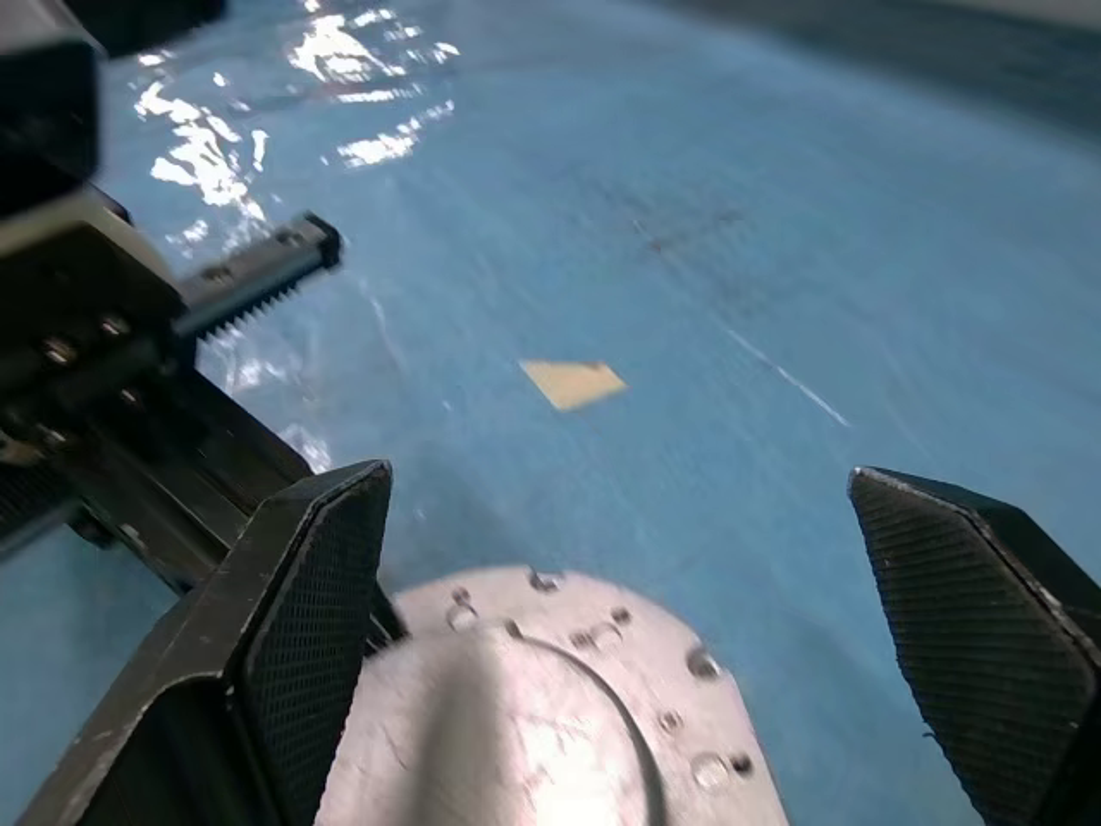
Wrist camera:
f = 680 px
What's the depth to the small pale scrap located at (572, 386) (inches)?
Roughly 8.7 in.
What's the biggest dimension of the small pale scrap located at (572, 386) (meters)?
Roughly 0.029 m.
